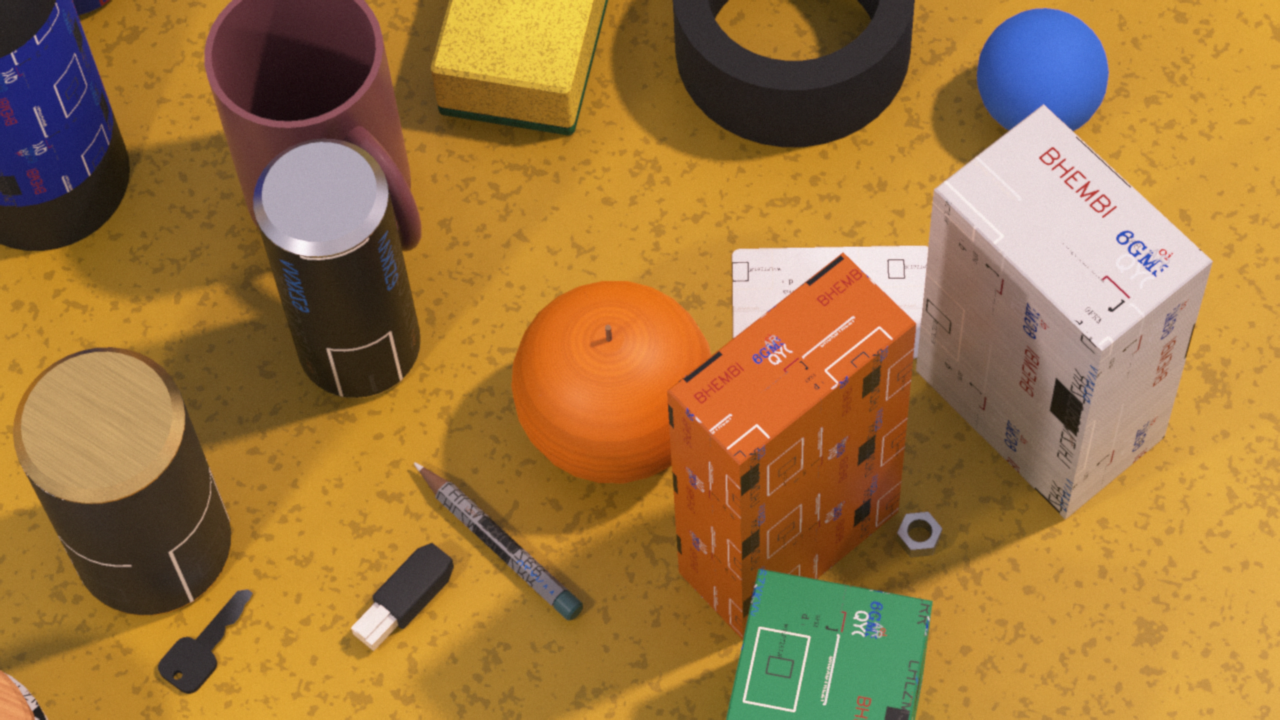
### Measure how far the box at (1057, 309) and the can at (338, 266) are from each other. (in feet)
0.9 feet

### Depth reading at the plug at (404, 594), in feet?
4.1 feet

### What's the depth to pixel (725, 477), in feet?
3.6 feet

